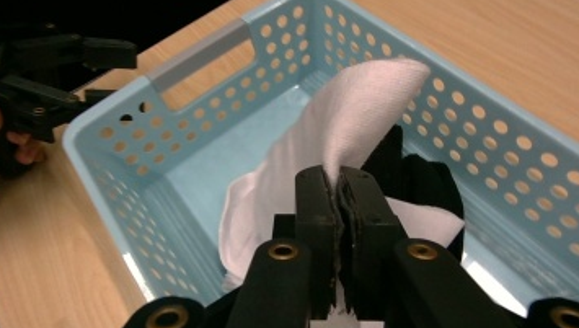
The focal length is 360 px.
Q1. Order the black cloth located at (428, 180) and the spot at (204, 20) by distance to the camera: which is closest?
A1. The black cloth located at (428, 180) is closest.

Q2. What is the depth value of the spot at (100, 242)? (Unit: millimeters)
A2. The depth is 276mm.

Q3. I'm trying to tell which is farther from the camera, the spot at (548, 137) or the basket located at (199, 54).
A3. I think the basket located at (199, 54).

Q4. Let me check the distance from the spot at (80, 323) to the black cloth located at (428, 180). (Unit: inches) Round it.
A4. Around 10in.

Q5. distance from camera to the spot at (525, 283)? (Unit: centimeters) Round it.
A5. It's roughly 22cm from the lens.

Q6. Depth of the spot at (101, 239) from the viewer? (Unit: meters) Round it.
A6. 0.28m from the camera.

